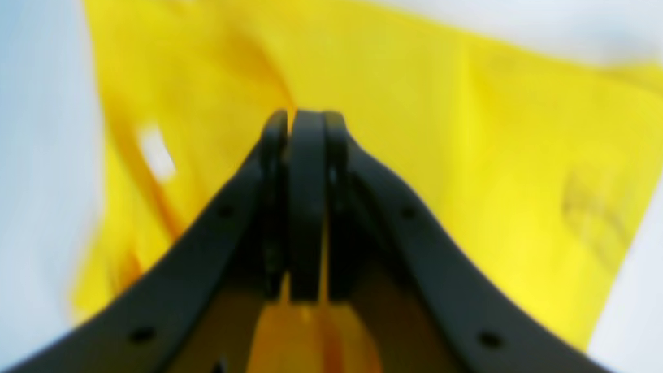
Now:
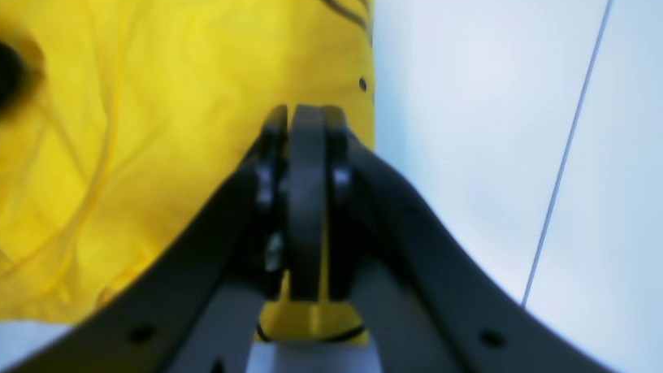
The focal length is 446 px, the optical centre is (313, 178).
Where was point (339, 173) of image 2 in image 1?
on the gripper
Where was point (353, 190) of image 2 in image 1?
on the gripper
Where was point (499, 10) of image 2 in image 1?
out of view
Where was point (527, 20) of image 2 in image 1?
out of view
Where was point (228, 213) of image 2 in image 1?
on the gripper
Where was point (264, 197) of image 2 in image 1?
on the gripper
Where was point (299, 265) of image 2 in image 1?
on the gripper
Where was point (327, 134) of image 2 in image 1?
on the gripper
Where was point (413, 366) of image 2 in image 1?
on the gripper
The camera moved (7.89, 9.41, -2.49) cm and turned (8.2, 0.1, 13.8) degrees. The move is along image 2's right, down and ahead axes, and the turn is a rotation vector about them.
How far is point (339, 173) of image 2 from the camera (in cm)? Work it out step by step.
Same point in image 1: it moves with the camera, so can't triangulate
Depth by eye ≈ 9.4 cm
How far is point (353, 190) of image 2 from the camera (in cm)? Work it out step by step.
Same point in image 1: it moves with the camera, so can't triangulate
Depth by eye ≈ 9.3 cm
